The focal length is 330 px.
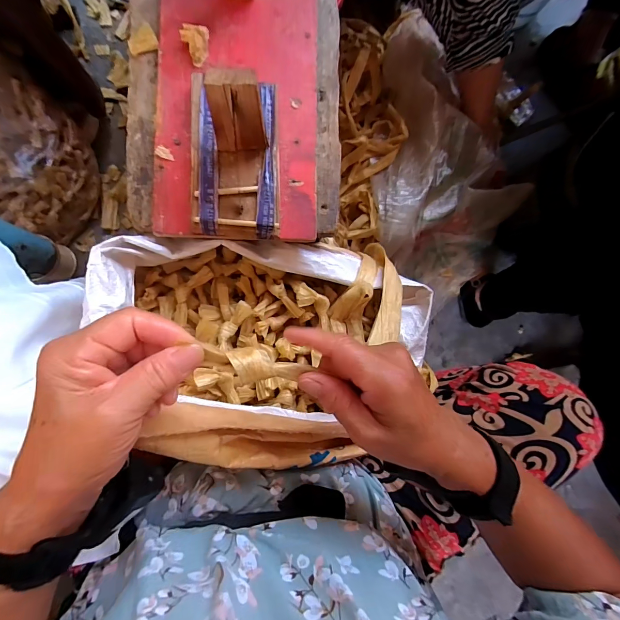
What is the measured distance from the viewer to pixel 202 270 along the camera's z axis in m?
0.392

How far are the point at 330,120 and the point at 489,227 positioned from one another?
0.512 m

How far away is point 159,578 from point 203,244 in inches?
11.34

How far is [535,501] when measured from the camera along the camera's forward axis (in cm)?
25.8

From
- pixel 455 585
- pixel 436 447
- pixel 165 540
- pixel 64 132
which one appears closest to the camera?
pixel 436 447

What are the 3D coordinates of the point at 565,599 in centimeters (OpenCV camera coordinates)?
(18.7, 21.2, 24.5)

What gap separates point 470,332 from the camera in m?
0.839

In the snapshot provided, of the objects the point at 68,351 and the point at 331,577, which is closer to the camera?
the point at 68,351

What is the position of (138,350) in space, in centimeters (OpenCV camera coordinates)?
(-10.6, 2.5, 20.6)

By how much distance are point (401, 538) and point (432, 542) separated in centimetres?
6.1

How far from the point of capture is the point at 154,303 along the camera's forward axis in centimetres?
39.5

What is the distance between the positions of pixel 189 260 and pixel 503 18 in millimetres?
636

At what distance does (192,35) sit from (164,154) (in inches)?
4.79

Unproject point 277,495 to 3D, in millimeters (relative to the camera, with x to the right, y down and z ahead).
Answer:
(-32, 182, 327)

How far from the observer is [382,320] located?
365mm

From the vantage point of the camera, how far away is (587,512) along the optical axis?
0.865 m

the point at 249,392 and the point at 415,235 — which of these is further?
the point at 415,235

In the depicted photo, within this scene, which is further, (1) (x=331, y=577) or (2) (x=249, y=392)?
(2) (x=249, y=392)

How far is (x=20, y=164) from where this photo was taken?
1.889 ft

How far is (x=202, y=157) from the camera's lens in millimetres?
326

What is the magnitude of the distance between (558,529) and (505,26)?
2.364ft

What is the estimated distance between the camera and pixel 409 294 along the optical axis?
0.433 m

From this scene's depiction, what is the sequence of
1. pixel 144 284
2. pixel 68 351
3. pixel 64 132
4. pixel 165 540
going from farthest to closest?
pixel 64 132 → pixel 144 284 → pixel 165 540 → pixel 68 351
